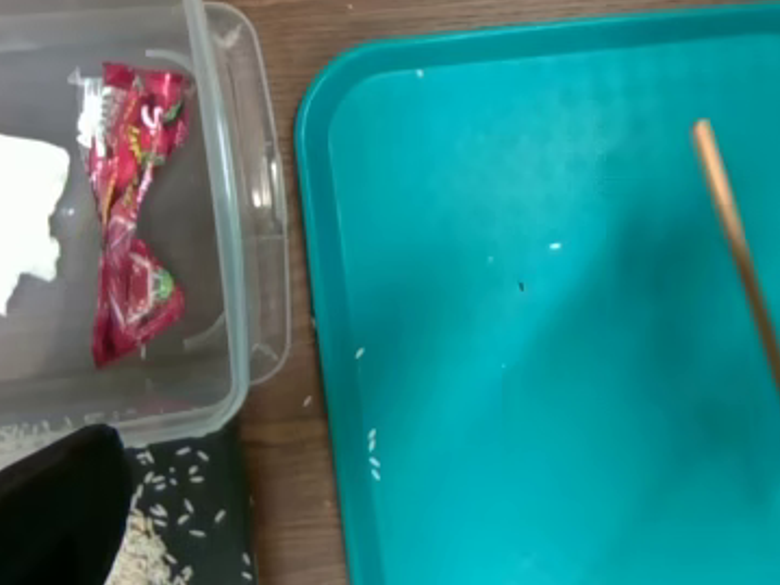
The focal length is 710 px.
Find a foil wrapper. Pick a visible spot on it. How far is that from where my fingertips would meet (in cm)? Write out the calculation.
Where the fingertips would meet: at (462, 465), depth: about 9.5 cm
Foil wrapper: at (129, 214), depth: about 30.5 cm
Ahead = object depth - fingertip depth = 30.5 - 9.5 = 21.0 cm
Right of the fingertips: about -14.7 cm
Down from the fingertips: about -3.4 cm
Distance = sqrt(ahead^2 + right^2 + down^2) = sqrt(21.0^2 + (-14.7)^2 + (-3.4)^2) = 25.9 cm
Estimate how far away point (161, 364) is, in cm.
34.1
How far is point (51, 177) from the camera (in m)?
0.326
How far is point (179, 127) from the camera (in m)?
0.307
